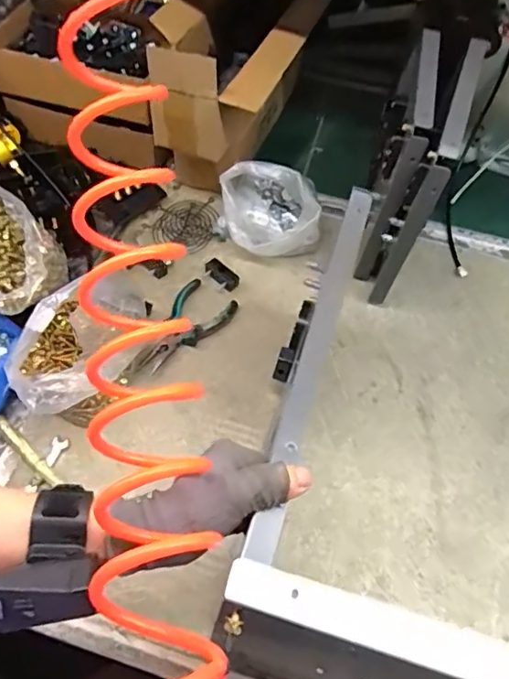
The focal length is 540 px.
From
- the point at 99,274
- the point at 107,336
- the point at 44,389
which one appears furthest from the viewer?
the point at 107,336

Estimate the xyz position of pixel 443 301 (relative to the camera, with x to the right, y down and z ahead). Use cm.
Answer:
(26.8, -5.4, 78.7)

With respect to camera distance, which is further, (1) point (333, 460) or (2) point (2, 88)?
(2) point (2, 88)

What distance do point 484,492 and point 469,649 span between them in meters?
0.345

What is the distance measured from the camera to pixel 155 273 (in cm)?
74.9

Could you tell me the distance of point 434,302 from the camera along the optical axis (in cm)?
78.5

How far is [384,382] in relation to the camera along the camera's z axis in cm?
70.9

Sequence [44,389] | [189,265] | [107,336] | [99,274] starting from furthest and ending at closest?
1. [189,265]
2. [107,336]
3. [44,389]
4. [99,274]

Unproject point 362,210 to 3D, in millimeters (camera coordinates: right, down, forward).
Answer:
(101, -121, 514)

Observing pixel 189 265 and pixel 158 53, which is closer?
pixel 158 53

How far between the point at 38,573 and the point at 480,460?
529mm

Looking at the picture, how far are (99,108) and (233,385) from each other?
0.398 m

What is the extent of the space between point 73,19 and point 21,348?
14.22 inches

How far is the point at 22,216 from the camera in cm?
64.1

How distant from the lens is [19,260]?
0.643 m

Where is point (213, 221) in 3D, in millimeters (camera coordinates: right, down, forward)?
(-64, -179, 821)

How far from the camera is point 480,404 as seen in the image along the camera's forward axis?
70.0 cm

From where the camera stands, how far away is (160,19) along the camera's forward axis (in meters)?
0.750

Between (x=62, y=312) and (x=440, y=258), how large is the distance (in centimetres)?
54.8

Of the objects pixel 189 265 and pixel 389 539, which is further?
pixel 189 265

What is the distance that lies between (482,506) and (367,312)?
279mm

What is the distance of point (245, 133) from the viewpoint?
802 mm

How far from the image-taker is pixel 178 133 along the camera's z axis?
28.69 inches
